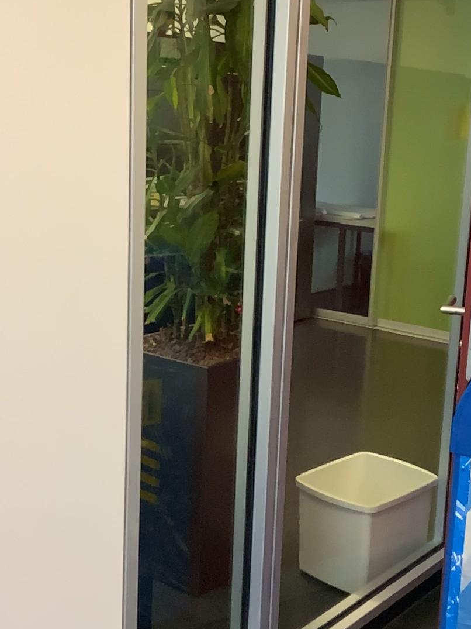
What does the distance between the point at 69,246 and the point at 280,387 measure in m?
0.71

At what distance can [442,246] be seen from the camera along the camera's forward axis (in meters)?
2.83

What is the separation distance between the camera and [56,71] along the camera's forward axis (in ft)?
4.85

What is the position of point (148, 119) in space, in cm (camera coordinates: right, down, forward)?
(-26, -59, 285)

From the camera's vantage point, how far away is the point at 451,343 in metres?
2.82

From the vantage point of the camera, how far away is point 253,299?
2082 millimetres

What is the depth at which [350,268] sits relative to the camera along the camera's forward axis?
2.71 metres

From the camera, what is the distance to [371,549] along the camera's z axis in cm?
290

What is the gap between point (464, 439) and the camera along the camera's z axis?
171 cm

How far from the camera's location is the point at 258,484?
2.16m

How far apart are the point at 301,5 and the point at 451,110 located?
956 millimetres

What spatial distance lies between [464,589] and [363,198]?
1.37 m

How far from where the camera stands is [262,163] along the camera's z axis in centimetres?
198

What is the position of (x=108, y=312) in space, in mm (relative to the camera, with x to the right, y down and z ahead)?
(-222, -3, 1655)

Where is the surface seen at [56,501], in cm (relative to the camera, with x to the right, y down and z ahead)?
(-31, 32, 164)
